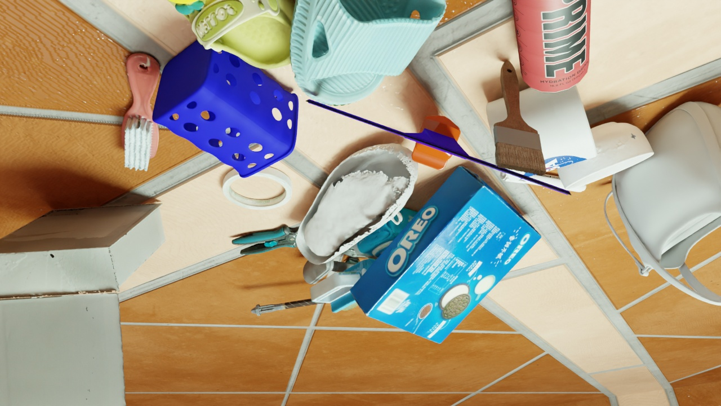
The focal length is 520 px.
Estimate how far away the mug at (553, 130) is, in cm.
57.1
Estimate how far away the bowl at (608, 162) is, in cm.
61.5
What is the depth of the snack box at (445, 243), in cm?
75.2
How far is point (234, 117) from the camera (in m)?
0.472
